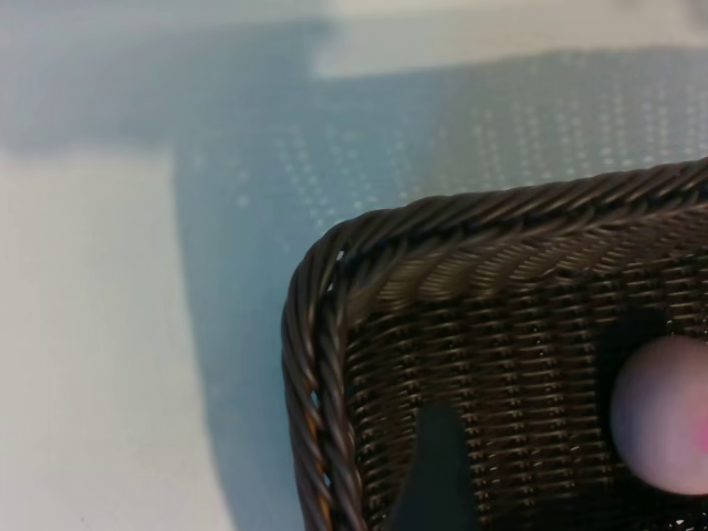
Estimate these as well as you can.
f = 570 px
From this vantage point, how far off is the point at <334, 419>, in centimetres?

17.9

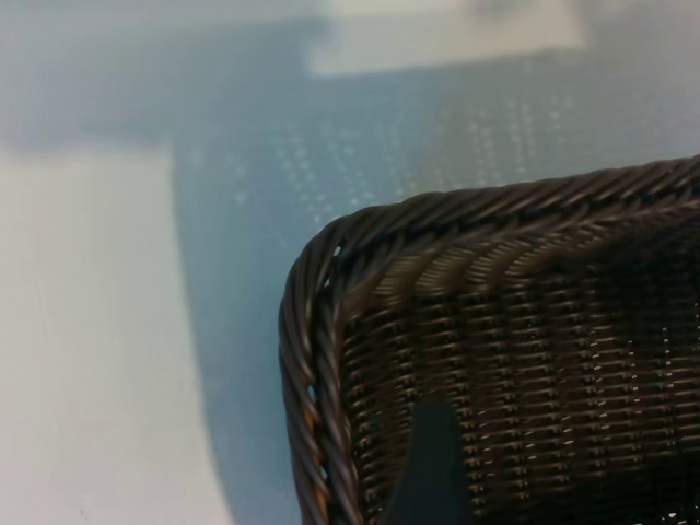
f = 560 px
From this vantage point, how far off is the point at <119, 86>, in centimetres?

23.6

